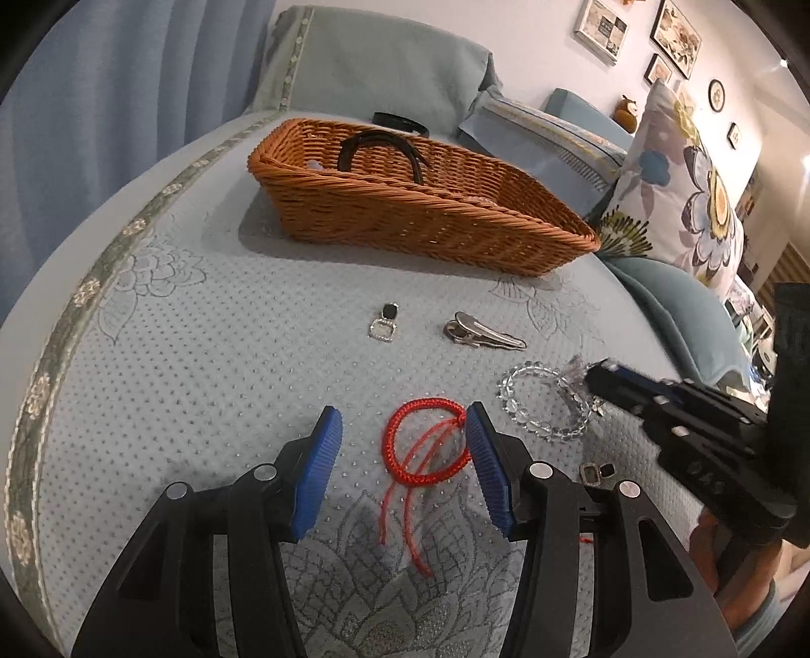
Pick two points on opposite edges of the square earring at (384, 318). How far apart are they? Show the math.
Physical size ≈ 2.3 cm
Edge pixels: (378, 340), (390, 302)
Size in the image = √((390 − 378)² + (340 − 302)²) = 40 px
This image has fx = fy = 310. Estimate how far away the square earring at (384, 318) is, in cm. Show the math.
Depth = focal length × physical size / size in the image = 310 × 2.3 / 40 = 17.8 cm
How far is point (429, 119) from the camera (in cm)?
90.7
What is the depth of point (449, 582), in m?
0.092
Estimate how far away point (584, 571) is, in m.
0.101
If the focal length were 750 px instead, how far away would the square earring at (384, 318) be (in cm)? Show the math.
Depth = focal length × physical size / size in the image = 750 × 2.3 / 40 = 43.1 cm
